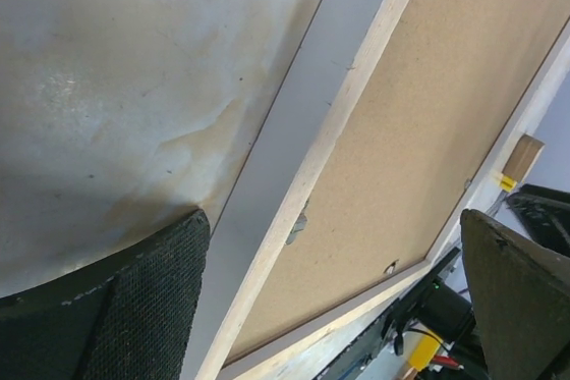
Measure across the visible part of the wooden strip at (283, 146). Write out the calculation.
True size ≈ 2.4 cm
Opposite edges: (259, 134), (323, 166)
Size in the image = √((323 - 259)² + (166 - 134)²) = 72 px
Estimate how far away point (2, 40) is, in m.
0.08
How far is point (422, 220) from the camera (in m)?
0.39
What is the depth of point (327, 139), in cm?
14.6
